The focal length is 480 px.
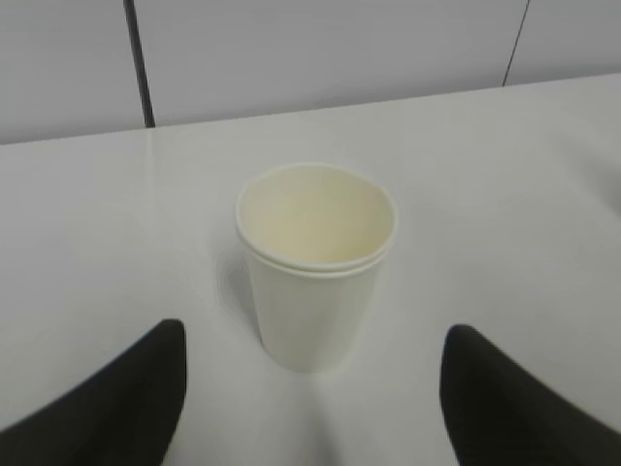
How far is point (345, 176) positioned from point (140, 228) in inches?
6.27

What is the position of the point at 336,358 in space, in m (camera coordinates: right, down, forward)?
(0.013, 0.073, 0.246)

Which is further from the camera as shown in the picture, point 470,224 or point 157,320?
point 470,224

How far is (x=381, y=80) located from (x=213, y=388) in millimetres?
376

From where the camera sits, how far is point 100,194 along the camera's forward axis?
35.2cm

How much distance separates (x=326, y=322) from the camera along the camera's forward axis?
216 millimetres

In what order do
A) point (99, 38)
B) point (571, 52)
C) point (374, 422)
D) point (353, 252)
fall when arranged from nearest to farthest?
1. point (374, 422)
2. point (353, 252)
3. point (99, 38)
4. point (571, 52)

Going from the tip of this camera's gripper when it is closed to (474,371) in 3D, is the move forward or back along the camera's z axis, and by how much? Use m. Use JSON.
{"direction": "back", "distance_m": 0.020}

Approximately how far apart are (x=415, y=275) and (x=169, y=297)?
0.151 m

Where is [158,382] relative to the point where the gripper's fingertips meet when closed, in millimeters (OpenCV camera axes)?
(-34, -1, -21)

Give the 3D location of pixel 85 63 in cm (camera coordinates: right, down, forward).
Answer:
(-18.4, -12.6, 39.4)

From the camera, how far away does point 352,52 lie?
473mm

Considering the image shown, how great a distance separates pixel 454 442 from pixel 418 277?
19.3 cm

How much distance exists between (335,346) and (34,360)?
0.491 feet

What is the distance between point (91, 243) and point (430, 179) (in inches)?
10.11

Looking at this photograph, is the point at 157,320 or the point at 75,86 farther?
the point at 75,86

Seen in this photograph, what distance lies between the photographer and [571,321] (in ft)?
0.910

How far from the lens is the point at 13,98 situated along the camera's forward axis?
1.295 ft

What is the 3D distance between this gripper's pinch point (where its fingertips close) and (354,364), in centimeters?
13.5

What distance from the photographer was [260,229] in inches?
9.35

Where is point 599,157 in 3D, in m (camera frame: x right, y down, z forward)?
(0.258, -0.053, 0.430)

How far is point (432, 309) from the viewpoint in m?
0.280

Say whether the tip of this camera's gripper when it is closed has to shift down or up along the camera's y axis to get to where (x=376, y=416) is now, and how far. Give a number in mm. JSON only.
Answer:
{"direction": "down", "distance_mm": 58}

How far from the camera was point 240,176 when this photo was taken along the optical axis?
38.1 cm

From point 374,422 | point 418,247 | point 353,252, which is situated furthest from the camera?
point 418,247

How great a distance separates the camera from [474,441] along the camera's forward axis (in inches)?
3.95

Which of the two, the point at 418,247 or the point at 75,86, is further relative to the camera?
the point at 75,86
